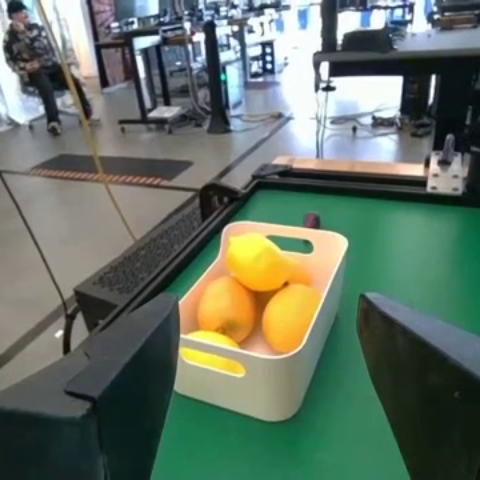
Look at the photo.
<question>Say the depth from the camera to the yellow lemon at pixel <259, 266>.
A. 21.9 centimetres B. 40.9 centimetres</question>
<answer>B</answer>
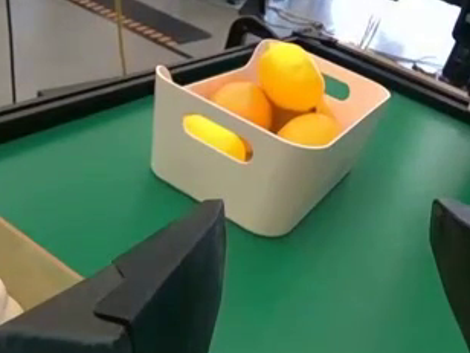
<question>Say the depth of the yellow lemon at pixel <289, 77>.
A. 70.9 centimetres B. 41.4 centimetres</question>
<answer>B</answer>
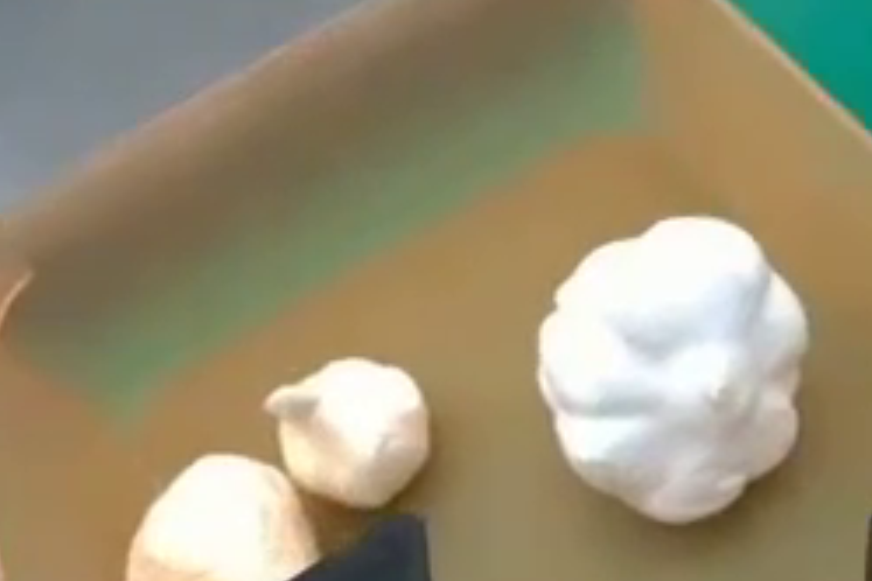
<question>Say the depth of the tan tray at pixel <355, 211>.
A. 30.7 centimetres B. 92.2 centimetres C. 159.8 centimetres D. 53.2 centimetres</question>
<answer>A</answer>
